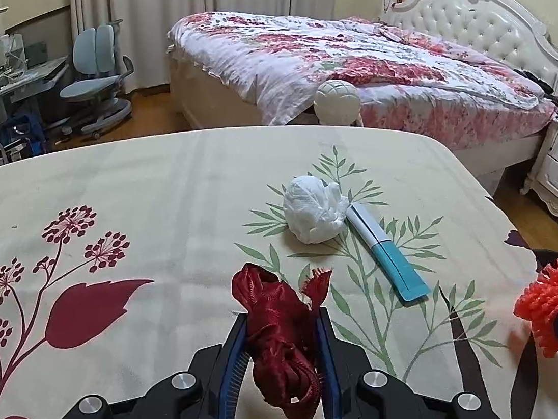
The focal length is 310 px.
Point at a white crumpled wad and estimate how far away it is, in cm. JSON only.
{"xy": [315, 207], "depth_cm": 21.0}
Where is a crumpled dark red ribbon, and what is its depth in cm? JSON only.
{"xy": [279, 339], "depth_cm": 10.3}
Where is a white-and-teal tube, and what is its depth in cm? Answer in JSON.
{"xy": [388, 251], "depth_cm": 21.6}
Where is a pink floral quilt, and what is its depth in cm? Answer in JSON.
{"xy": [354, 59], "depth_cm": 68.1}
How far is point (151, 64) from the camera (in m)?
2.257
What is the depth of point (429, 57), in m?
1.085
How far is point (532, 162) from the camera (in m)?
1.443
